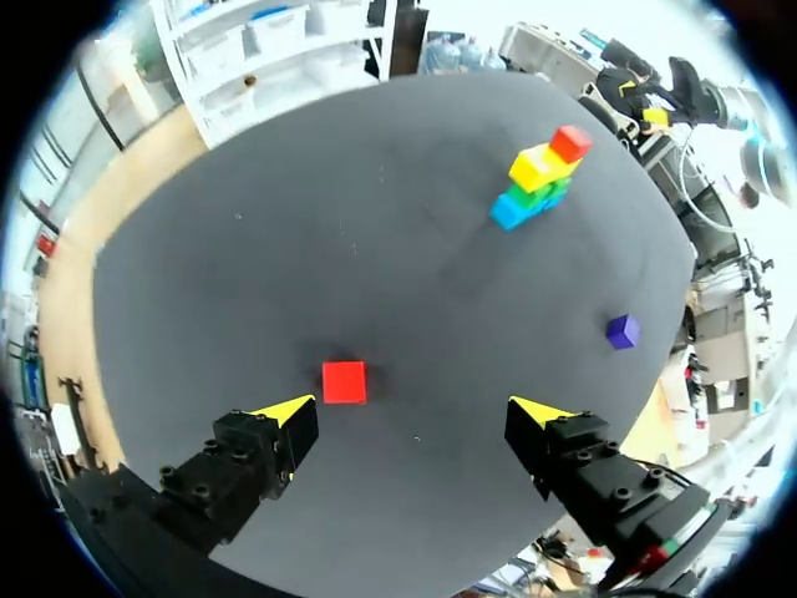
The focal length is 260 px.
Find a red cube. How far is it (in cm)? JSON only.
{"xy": [344, 376], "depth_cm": 18.0}
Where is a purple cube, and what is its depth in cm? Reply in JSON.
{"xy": [624, 330], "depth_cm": 22.6}
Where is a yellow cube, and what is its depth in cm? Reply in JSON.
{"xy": [538, 165], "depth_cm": 19.5}
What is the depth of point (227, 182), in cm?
24.4
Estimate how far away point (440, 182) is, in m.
0.279
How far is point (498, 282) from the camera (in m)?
0.250
